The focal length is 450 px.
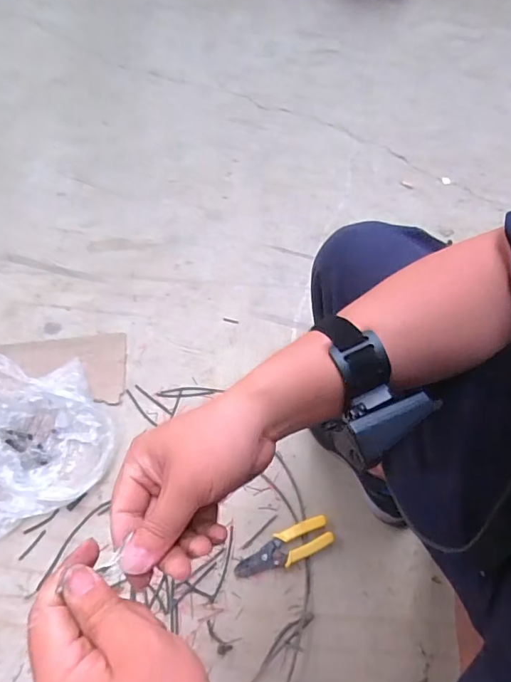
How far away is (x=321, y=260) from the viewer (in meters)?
0.433

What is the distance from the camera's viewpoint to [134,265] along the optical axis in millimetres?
1072

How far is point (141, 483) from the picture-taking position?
0.286 meters

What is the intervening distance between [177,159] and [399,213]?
64.3cm

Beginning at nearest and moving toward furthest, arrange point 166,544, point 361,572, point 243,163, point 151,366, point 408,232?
point 166,544, point 408,232, point 361,572, point 151,366, point 243,163

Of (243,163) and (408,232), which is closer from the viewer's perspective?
(408,232)

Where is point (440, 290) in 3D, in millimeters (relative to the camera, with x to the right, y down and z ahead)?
(131, -35, 315)

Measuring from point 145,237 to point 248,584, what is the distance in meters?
0.792

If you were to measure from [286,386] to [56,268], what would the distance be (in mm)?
929

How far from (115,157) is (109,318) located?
0.587 metres

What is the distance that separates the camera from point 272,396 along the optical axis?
0.290 m

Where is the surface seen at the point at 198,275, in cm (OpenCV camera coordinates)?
(-12.7, -14.8, 105.5)

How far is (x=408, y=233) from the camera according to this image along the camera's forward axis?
0.411 metres

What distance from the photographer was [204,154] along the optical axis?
1350mm

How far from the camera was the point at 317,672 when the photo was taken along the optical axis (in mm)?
637

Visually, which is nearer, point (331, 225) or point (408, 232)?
point (408, 232)

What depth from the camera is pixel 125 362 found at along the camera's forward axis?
3.023 feet

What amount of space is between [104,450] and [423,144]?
1.252 meters

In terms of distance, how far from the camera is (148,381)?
89.9 cm

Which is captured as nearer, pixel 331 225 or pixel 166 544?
pixel 166 544

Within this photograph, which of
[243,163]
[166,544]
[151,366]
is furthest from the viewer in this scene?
[243,163]

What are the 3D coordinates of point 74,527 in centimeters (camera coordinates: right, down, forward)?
(-29.4, 30.4, 75.2)

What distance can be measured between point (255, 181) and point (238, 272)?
1.109 ft
